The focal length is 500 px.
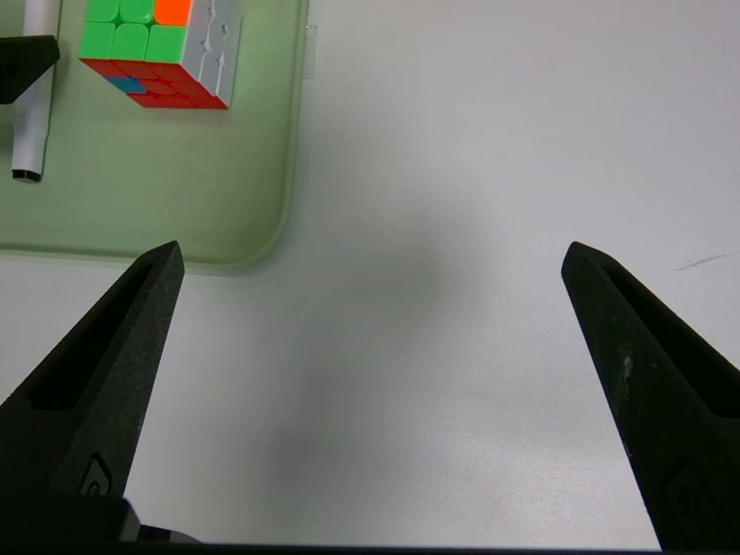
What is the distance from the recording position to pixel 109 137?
283mm

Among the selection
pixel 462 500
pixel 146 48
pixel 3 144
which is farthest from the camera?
pixel 3 144

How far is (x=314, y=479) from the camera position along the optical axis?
9.95 inches

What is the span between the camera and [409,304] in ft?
0.84

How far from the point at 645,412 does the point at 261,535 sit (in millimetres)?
226

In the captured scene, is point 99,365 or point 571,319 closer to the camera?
point 99,365

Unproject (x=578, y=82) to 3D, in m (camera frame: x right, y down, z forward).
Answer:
(0.102, -0.096, 0.256)

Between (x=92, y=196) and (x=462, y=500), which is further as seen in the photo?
(x=92, y=196)

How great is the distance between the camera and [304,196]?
26.7cm

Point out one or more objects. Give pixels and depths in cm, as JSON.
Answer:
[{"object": "puzzle cube", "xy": [162, 46], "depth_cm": 22.1}]

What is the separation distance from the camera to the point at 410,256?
0.845 ft

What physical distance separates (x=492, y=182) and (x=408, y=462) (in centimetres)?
14.5

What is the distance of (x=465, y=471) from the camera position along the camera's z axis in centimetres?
24.5

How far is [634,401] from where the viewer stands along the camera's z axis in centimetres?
8.9

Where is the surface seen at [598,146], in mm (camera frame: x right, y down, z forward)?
(110, -63, 252)

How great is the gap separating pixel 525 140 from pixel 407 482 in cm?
17.9

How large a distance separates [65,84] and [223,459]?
0.24m

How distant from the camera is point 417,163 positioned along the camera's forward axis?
0.26m
